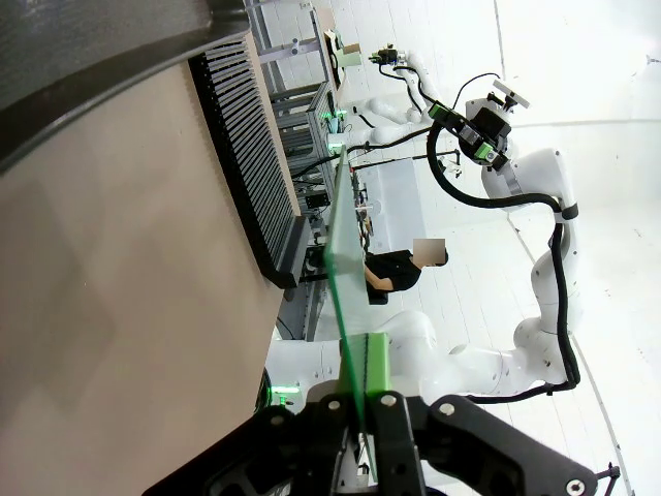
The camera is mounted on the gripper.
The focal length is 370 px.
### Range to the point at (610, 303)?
326.3 centimetres.

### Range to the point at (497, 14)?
310.3 centimetres.

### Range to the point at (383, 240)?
256.5 centimetres.

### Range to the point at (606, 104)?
344.0 centimetres.

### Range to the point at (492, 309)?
363.2 centimetres.

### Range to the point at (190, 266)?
36.9 centimetres.

